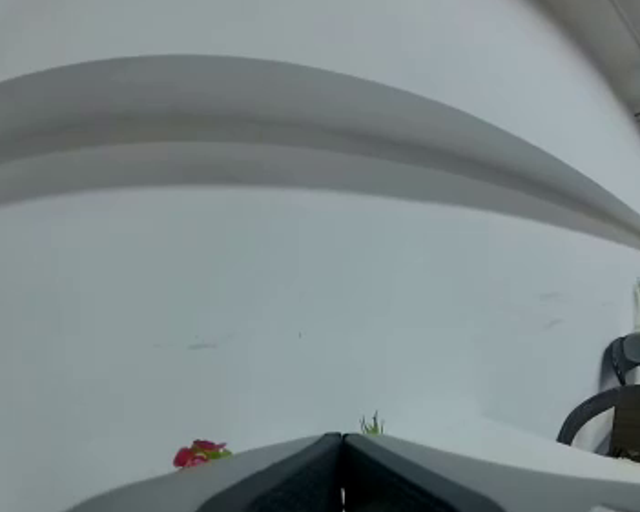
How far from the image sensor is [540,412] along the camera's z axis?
0.679m

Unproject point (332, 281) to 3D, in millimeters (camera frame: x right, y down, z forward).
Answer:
(25, 51, 548)

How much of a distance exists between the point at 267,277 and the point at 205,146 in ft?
0.953

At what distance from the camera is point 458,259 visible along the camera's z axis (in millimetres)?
666

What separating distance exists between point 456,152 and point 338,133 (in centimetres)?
35.2

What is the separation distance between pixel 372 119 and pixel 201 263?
1.523 feet

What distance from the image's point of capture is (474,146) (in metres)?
0.681

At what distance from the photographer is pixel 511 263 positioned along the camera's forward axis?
739 millimetres

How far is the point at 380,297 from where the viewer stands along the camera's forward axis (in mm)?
572

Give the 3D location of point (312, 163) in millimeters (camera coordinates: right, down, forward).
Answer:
(-17, -200, 590)

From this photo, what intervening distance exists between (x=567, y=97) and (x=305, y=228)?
1.298 metres

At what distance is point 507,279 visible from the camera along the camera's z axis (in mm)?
720

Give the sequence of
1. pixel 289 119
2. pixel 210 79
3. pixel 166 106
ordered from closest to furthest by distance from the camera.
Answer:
pixel 210 79 < pixel 166 106 < pixel 289 119

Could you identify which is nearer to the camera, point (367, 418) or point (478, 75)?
point (367, 418)

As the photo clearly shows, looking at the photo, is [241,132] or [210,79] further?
[241,132]

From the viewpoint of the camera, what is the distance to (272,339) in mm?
487

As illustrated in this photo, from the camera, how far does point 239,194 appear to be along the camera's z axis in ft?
1.735

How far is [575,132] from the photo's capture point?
2.614ft

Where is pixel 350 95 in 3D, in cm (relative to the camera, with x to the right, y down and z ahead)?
(5.5, -31.5, 51.2)

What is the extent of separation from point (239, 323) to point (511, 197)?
907 mm

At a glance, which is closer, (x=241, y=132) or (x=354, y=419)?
(x=354, y=419)

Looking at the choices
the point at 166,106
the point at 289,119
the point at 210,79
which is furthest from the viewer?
the point at 289,119

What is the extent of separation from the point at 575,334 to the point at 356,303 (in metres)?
1.017
